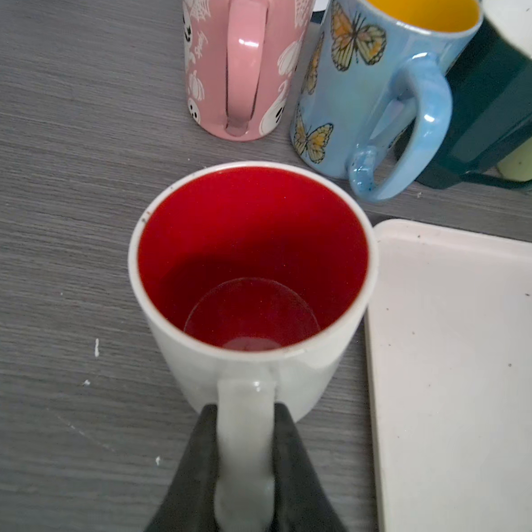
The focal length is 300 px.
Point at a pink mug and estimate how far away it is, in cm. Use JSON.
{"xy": [244, 32], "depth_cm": 14.8}
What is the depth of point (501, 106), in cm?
18.6
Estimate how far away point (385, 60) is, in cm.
16.6
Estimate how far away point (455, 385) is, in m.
0.194
